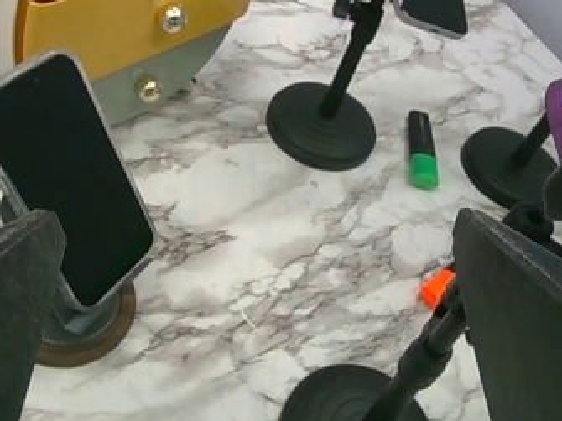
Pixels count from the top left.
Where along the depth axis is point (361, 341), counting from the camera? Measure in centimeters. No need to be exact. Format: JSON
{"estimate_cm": 52}

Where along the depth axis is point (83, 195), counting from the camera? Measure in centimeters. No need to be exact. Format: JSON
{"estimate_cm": 39}

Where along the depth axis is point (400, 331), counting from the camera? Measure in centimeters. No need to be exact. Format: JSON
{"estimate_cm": 54}

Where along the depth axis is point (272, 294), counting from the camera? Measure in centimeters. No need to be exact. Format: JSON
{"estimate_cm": 53}

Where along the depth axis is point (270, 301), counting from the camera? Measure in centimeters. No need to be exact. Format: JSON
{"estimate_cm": 52}

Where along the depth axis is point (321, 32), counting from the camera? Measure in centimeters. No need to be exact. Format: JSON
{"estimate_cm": 77}

